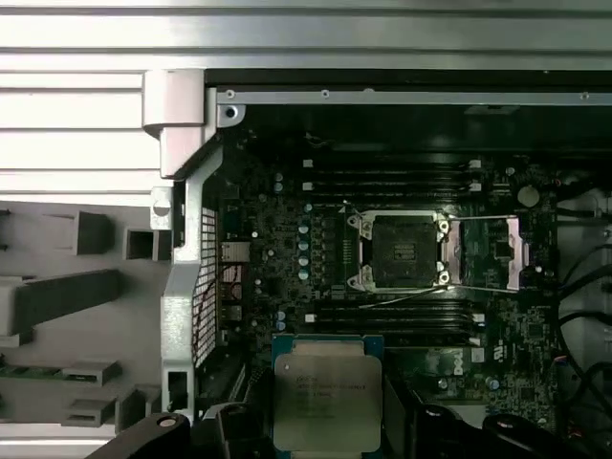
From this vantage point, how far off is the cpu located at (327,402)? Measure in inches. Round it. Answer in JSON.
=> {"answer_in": 6}
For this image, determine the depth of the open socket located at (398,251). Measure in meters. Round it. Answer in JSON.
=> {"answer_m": 0.34}
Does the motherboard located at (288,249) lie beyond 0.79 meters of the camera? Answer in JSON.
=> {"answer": false}
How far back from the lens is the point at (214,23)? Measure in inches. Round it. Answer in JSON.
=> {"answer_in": 15}
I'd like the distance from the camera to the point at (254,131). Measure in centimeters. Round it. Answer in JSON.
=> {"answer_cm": 28}
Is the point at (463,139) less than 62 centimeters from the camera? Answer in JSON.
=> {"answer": true}
